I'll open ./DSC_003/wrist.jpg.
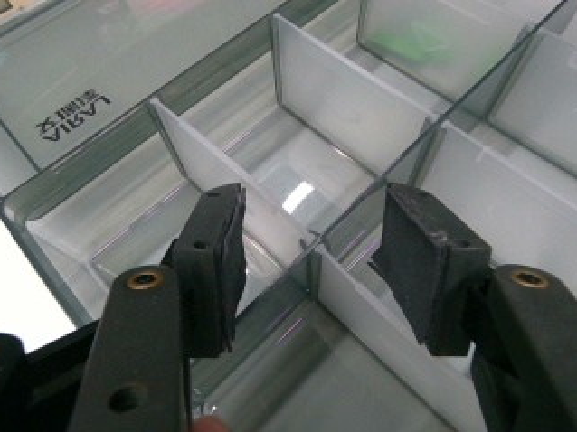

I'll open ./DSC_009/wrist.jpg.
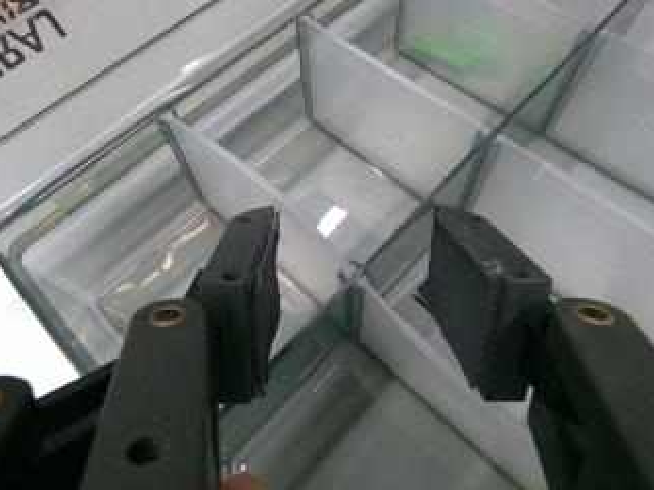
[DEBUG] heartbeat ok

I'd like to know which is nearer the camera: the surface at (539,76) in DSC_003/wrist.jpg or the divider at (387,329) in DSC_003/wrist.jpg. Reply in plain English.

The divider at (387,329) in DSC_003/wrist.jpg, by the look of it.

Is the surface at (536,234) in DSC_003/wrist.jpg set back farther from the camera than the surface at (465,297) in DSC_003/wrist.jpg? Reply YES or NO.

YES.

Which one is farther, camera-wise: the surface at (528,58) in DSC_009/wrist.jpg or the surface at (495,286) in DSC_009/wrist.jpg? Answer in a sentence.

The more distant is the surface at (528,58) in DSC_009/wrist.jpg.

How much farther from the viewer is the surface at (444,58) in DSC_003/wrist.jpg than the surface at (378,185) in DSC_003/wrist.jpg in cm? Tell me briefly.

by 4.9 centimeters

